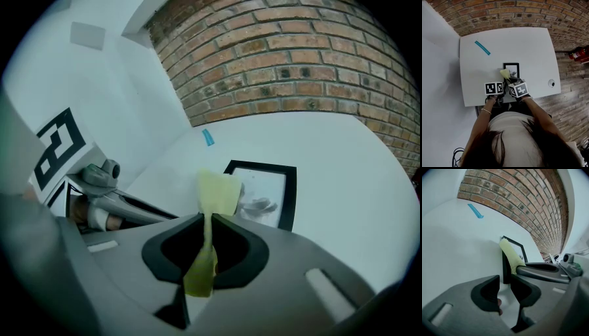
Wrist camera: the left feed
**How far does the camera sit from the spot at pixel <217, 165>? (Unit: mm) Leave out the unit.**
212

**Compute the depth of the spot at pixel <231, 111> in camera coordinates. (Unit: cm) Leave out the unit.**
40.8

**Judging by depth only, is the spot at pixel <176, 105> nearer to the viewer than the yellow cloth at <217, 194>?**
nope

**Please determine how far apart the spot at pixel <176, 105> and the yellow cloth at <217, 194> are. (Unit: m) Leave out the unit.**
0.536

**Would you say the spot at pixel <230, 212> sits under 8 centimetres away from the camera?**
nope

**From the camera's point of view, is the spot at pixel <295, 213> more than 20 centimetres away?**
nope

